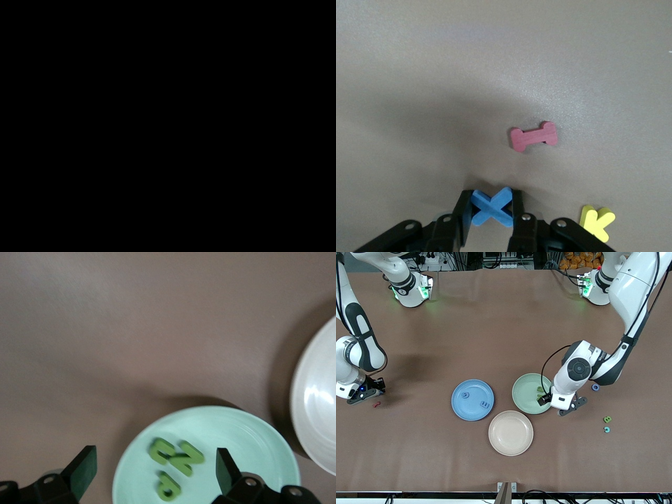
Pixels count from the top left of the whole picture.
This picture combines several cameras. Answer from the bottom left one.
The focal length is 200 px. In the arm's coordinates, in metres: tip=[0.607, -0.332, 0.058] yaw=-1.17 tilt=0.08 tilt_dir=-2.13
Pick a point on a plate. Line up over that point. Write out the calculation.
Plate: at (247, 435)
Where the gripper would land: (157, 431)
Offset right in the image: about 0.098 m
Offset up in the image: about -0.010 m
Image right, in the arm's axes = (cos(yaw), sin(yaw)) = (cos(-1.17), sin(-1.17)) = (0.390, -0.921)
Image up, in the arm's axes = (-sin(yaw), cos(yaw)) = (0.921, 0.390)
Move = offset right * image right + offset up * image up = 0.098 * (0.390, -0.921) + (-0.010) * (0.921, 0.390) = (0.029, -0.094) m
New position = tip + move = (0.607, -0.332) + (0.029, -0.094) = (0.636, -0.426) m
Length of the move = sqrt(0.029^2 + (-0.094)^2) = 0.098 m
Already lined up (within 0.02 m)? 0.098 >= 0.02, so no
